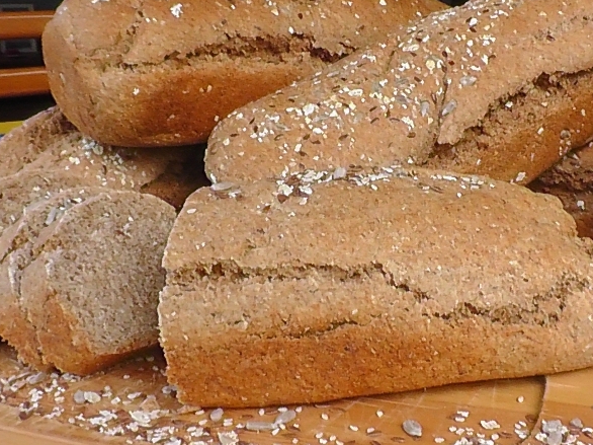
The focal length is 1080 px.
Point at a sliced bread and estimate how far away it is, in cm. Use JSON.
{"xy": [98, 280], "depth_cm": 50.1}
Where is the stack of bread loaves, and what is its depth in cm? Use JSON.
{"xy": [427, 179], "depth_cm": 51.8}
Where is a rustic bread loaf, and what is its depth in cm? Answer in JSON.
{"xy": [386, 286], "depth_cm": 48.1}
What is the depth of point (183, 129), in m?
0.611
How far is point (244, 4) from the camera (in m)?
0.619
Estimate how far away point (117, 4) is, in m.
0.594
